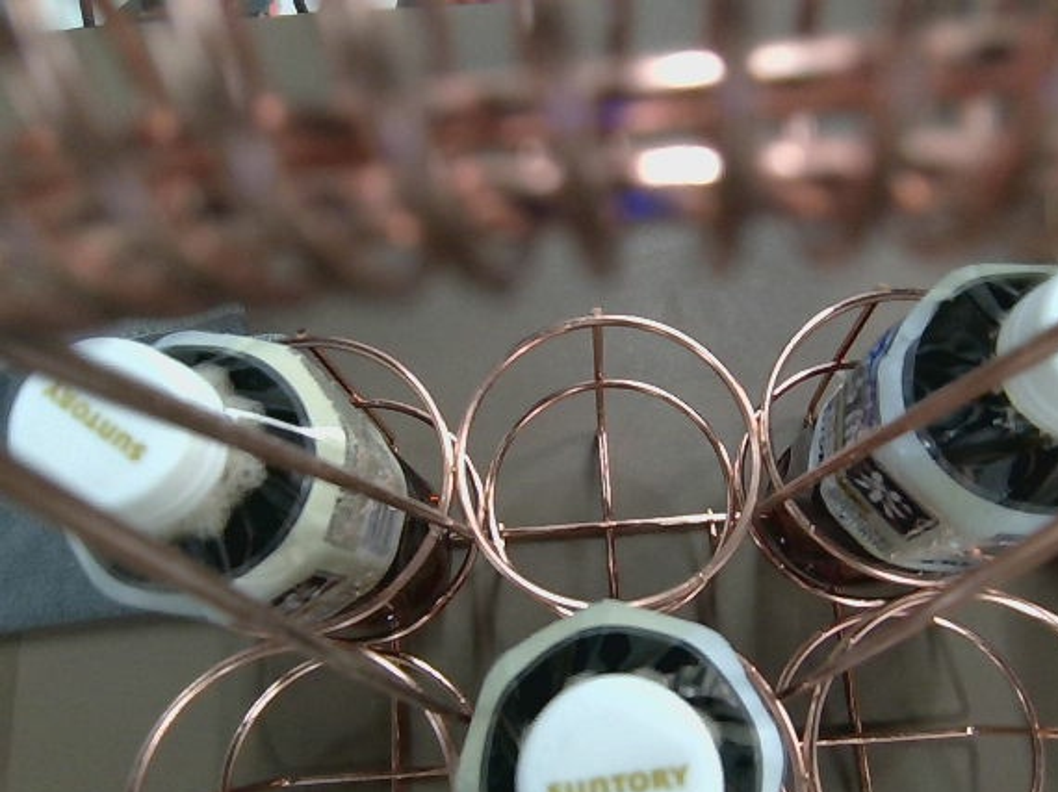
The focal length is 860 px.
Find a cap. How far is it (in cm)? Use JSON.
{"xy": [620, 789], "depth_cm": 12.2}
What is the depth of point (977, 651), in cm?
33.6
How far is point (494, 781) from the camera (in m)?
0.158
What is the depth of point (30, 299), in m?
0.122
